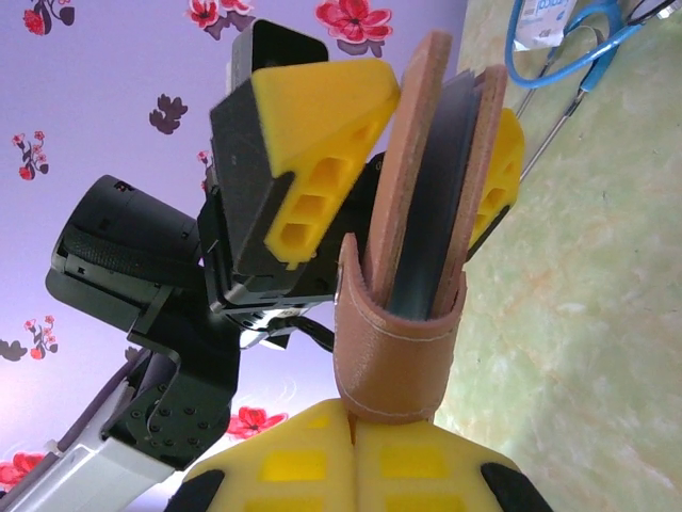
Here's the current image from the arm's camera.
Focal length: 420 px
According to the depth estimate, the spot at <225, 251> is 152 millimetres from the camera.
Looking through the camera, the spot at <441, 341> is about 74 millimetres away.
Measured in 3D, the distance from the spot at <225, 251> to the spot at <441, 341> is 100 millimetres.
